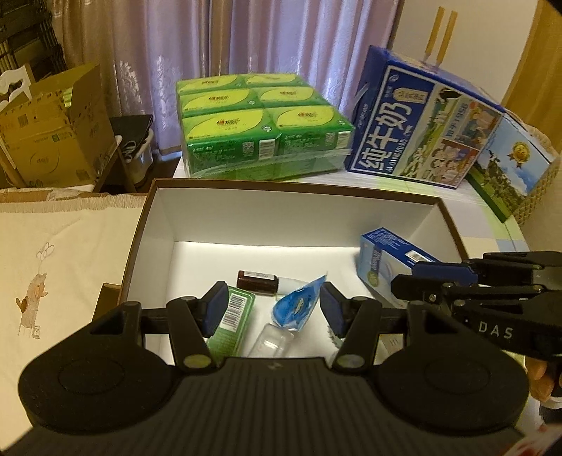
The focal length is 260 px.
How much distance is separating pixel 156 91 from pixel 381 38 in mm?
1251

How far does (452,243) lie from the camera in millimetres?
262

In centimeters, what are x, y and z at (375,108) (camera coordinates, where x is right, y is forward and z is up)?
(15.9, 36.3, 18.0)

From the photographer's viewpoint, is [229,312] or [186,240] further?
[186,240]

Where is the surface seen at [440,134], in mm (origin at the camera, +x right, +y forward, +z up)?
(303, 388, 160)

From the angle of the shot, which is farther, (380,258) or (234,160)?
(234,160)

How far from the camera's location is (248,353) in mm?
266

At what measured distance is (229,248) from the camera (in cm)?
34.7

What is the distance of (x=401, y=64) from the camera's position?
299 millimetres

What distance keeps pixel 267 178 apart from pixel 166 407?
0.388 m

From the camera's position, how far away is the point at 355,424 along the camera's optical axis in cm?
3.9

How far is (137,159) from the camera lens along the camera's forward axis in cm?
121.8

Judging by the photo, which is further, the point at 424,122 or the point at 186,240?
the point at 424,122

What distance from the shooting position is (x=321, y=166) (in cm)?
44.0

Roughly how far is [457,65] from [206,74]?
1151mm

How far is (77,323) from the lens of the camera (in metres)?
0.477

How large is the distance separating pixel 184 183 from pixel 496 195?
652 mm

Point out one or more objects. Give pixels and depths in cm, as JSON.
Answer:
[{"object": "brown-rimmed box", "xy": [141, 224], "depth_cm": 22.3}, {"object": "brown vial", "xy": [255, 281], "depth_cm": 29.9}]
